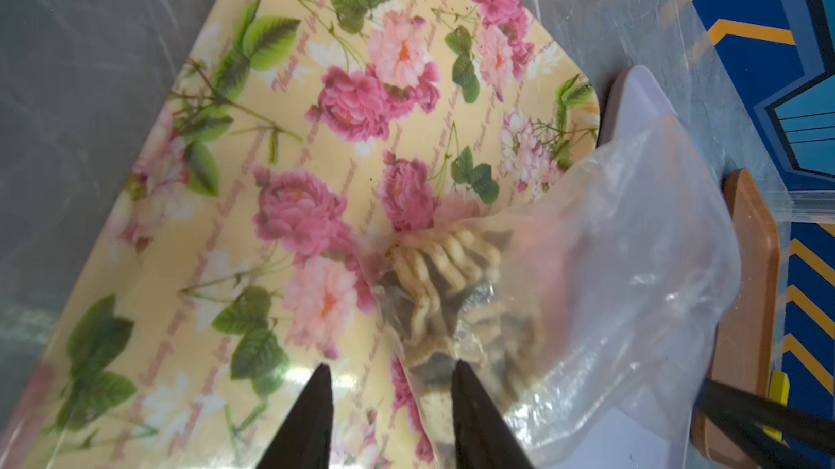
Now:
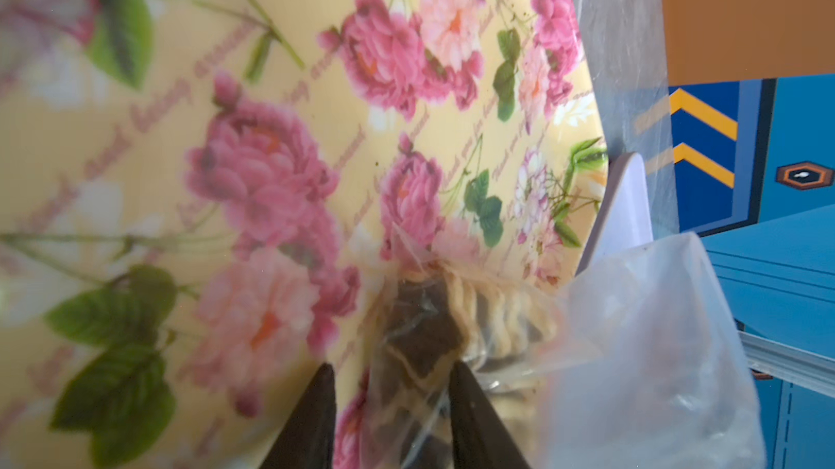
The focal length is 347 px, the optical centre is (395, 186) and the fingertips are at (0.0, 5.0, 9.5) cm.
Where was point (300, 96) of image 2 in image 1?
[305, 158]
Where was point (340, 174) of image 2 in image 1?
[347, 196]
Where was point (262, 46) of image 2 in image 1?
[273, 139]
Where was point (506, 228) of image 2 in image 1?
[501, 184]
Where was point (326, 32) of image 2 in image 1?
[309, 110]
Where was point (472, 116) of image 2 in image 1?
[440, 112]
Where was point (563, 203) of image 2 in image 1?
[562, 141]
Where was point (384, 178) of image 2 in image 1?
[379, 187]
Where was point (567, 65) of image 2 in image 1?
[521, 30]
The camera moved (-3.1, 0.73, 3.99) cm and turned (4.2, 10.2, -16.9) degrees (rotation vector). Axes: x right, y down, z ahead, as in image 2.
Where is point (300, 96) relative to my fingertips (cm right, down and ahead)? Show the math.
Same point in image 1: (305, 158)
Lens distortion: small
Without the rotation = (305, 158) rotated by (-4.2, -10.2, 16.9) degrees = (246, 147)
Shift in x = 246 − 300 = -54 px
Pixels from centre = 246 − 395 = -149 px
Depth = (focal length × move right − pixels from centre × move ahead) ÷ shift = (347 × (-3.1) − (-149) × 3.99) ÷ (-54) = (-1075.7 − (-594.51)) ÷ (-54) = -481.19 ÷ (-54) = 8.9 cm
Right of the camera = (x − centre x) × depth ÷ focal length = (300 − 395) × 8.9 ÷ 347 = -2.4 cm
Down from the camera = (y − centre y) × depth ÷ focal length = (96 − 186) × 8.9 ÷ 347 = -2.3 cm
From the fingertips = (right, down, depth) − fingertips = (-2.4, -2.3, 8.9) − (0.0, 5.0, 9.5) = (-2.4, -7.3, -0.6) cm
Would closing now pinch that exact spot? no
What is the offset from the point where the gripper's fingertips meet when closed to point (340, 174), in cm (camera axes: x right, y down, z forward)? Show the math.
Same point in image 1: (347, 196)
Lens distortion: small
Without the rotation = (347, 196) rotated by (-4.2, -10.2, 16.9) degrees = (278, 198)
Shift in x = 278 − 340 = -62 px
Pixels from centre = 278 − 395 = -117 px
Depth = (focal length × move right − pixels from centre × move ahead) ÷ shift = (347 × (-3.1) − (-117) × 3.99) ÷ (-62) = (-1075.7 − (-466.83)) ÷ (-62) = -608.87 ÷ (-62) = 9.8 cm
Right of the camera = (x − centre x) × depth ÷ focal length = (340 − 395) × 9.8 ÷ 347 = -1.6 cm
Down from the camera = (y − centre y) × depth ÷ focal length = (174 − 186) × 9.8 ÷ 347 = -0.3 cm
From the fingertips = (right, down, depth) − fingertips = (-1.6, -0.3, 9.8) − (0.0, 5.0, 9.5) = (-1.6, -5.3, 0.3) cm
Would closing now pinch that exact spot? no
